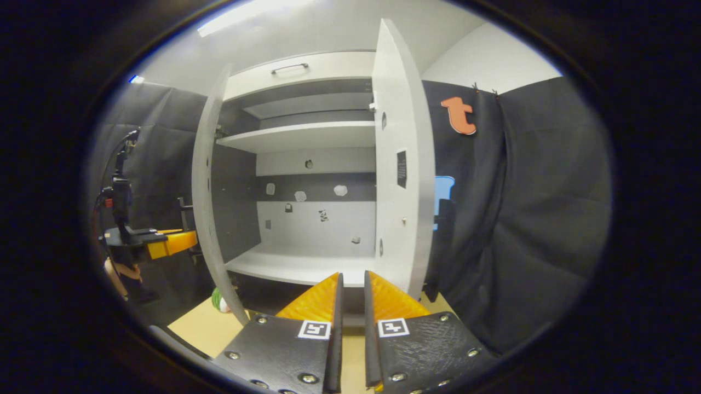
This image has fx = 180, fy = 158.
> Is the spot at (374, 316) set back farther from the camera than the shoe cabinet at (306, 164)?
A) No
B) Yes
A) No
> How far is the spot at (316, 139) from me, looking through this camera?
A) 26.7 centimetres
B) 50.9 centimetres
C) 14.0 centimetres
B) 50.9 centimetres
> Depth estimate for the spot at (289, 235), please.
A) 32.8 centimetres
B) 148.2 centimetres
C) 69.7 centimetres
D) 315.3 centimetres
C) 69.7 centimetres
> In terms of distance from the camera, does the spot at (319, 92) exceed the spot at (477, 192)?
A) No
B) Yes
A) No
> Tell me whether the spot at (319, 154) is closer to the camera than the spot at (417, 250).
A) Yes
B) No
B) No
> Using depth, how far is the shoe cabinet at (306, 164) from the spot at (319, 154)?
A) 19.6 centimetres
B) 11.4 centimetres
C) 6.6 centimetres
C) 6.6 centimetres
> Could you tell me how far apart the spot at (417, 250) and the spot at (319, 92) really are?
A) 280.0 centimetres
B) 163.9 centimetres
C) 95.9 centimetres
D) 56.1 centimetres
D) 56.1 centimetres
